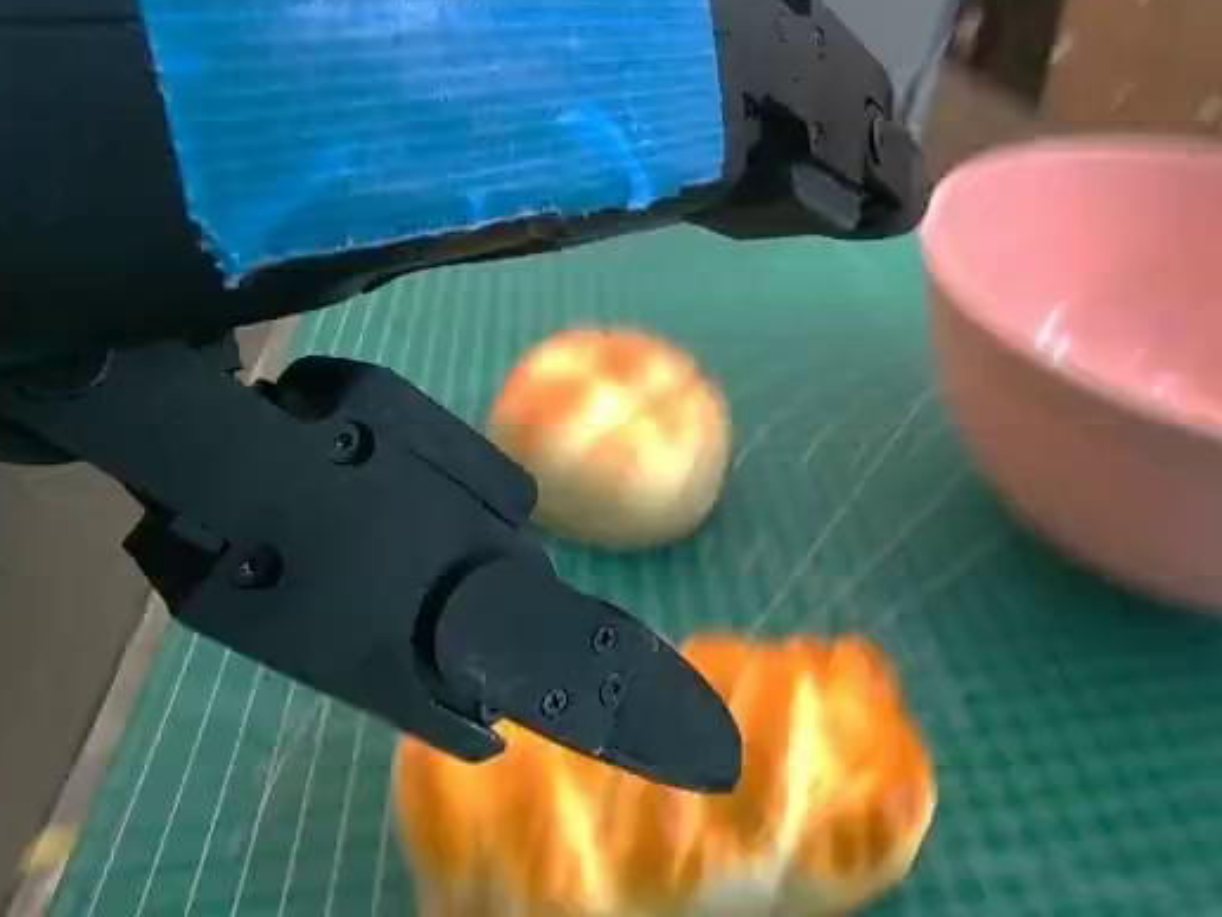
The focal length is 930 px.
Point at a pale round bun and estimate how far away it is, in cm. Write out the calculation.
Position in the image: (614, 418)
Endpoints: (609, 330), (609, 548)
Span in the image = 548 - 330 = 218 px
True span ~ 7.0 cm
Distance = focal length * true span / span in the image = 930 * 7.0 / 218 = 29.9 cm
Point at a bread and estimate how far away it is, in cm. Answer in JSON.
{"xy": [538, 832], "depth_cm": 16.6}
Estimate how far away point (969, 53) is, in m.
2.970
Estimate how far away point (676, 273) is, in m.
0.452
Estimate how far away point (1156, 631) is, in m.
0.274
